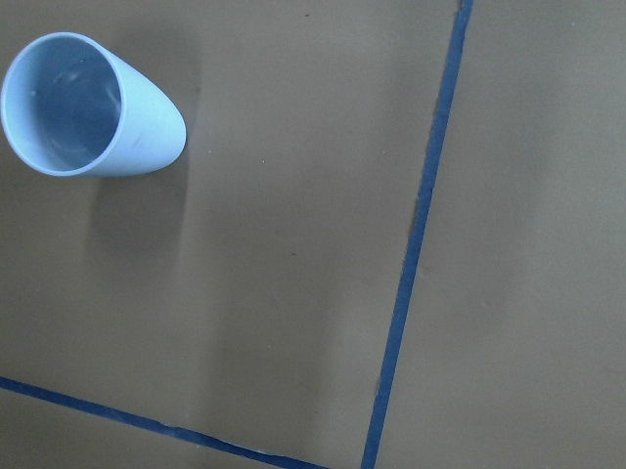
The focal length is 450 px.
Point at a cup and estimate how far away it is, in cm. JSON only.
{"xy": [83, 114], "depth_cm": 31.0}
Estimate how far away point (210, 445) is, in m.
0.361
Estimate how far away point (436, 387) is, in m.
0.332
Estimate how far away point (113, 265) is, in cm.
36.5
